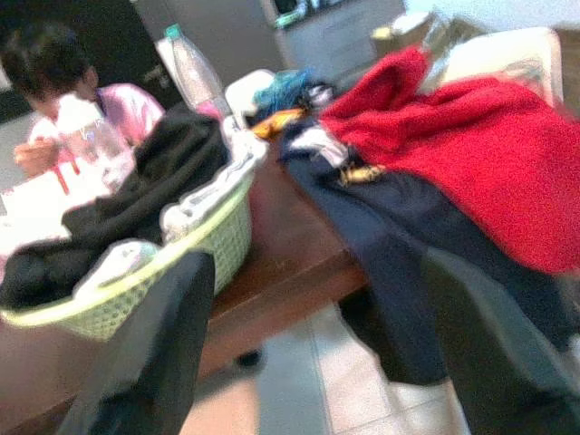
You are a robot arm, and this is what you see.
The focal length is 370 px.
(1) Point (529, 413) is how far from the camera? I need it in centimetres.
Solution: 6.3 centimetres
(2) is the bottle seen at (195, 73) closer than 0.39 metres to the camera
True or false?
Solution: false
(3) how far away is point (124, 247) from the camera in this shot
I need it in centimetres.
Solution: 29.7 centimetres
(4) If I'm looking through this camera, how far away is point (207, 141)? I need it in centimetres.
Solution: 41.0 centimetres
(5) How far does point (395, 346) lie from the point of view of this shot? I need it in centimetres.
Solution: 42.2 centimetres
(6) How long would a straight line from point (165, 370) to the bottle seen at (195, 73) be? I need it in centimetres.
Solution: 79.8 centimetres
